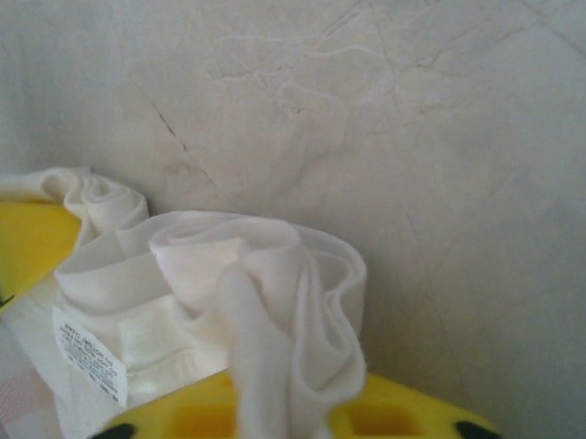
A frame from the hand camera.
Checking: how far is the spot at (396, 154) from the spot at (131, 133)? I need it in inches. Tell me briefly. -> 4.0 in or so.
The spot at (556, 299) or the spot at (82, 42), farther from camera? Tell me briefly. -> Probably the spot at (82, 42).
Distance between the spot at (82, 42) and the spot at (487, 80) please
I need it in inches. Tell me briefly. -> About 5.8 in.
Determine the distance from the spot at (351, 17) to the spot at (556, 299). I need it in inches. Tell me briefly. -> That's roughly 2.5 in.
